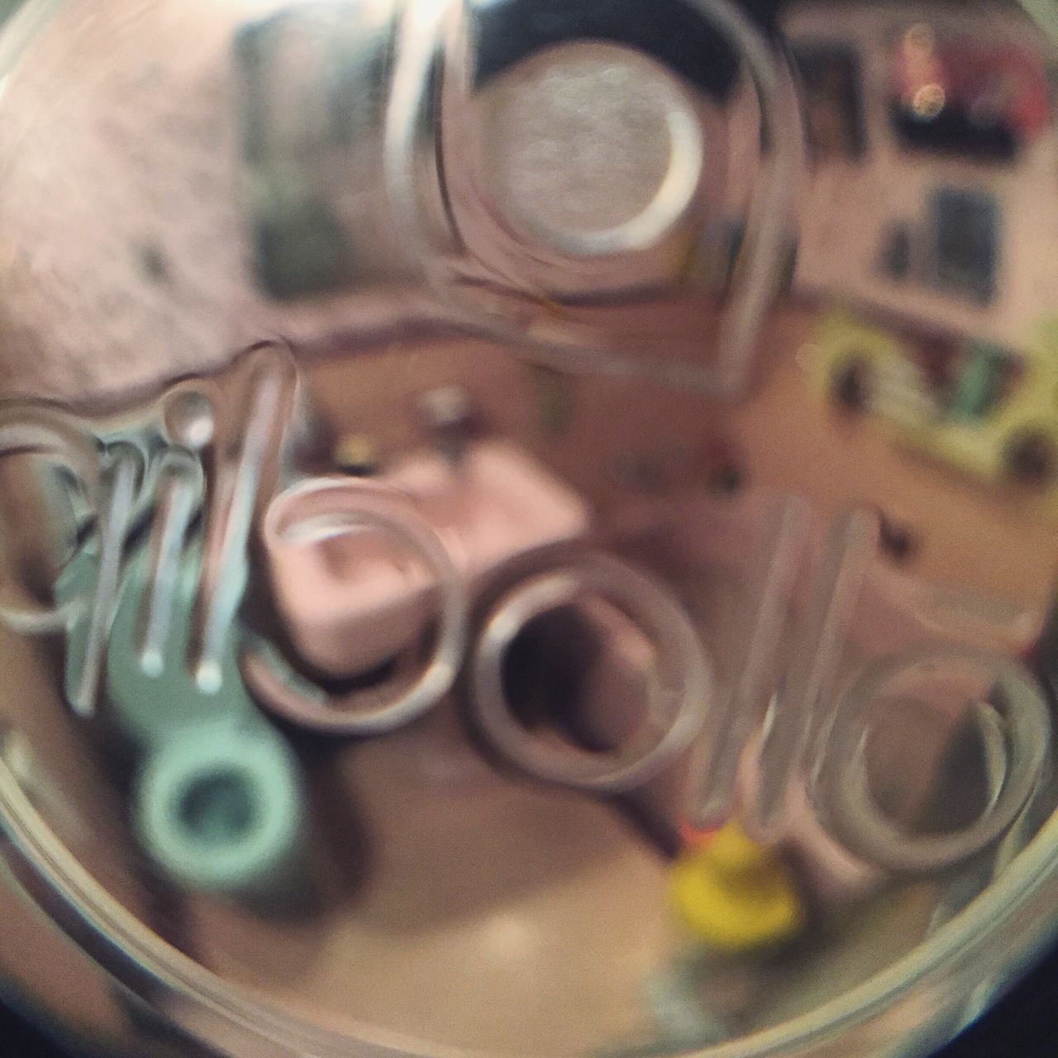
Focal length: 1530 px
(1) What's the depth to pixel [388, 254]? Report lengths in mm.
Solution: 207 mm.
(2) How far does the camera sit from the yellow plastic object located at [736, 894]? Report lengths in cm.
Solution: 22.4 cm.
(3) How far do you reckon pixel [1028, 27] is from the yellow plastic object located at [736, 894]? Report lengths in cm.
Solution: 13.0 cm.
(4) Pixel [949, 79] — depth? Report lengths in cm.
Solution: 21.2 cm.
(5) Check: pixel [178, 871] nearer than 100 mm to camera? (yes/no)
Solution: No.
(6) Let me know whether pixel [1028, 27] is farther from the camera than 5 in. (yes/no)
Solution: Yes.
